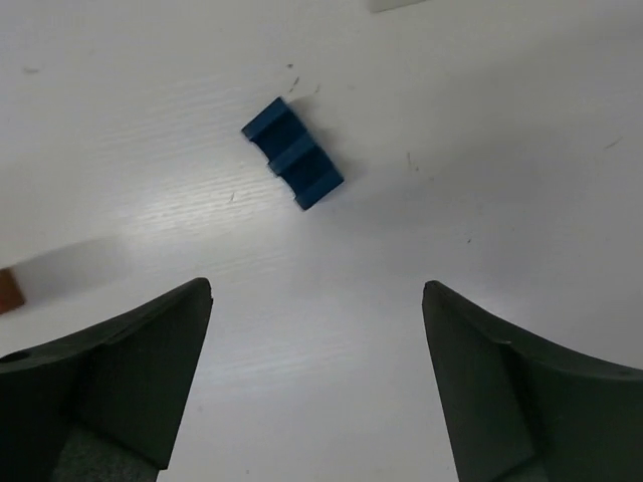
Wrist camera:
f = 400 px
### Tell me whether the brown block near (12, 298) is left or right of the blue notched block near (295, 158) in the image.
left

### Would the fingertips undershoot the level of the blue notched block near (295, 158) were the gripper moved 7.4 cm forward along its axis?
yes

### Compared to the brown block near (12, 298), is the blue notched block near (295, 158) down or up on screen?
up

